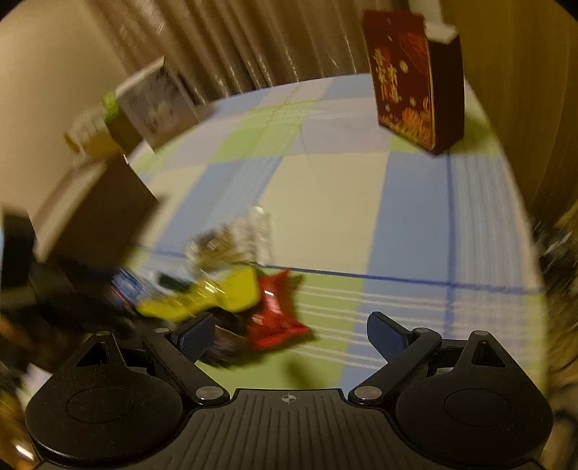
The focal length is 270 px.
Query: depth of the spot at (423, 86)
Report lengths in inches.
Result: 8.4 in or so.
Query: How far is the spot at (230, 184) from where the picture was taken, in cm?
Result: The spot at (230, 184) sits about 37.3 cm away.
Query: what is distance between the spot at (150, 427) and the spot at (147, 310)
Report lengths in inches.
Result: Around 7.6 in.
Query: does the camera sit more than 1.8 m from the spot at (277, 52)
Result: No.
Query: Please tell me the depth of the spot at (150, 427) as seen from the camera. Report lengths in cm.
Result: About 4.2 cm from the camera.
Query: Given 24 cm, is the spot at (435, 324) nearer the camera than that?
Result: Yes.
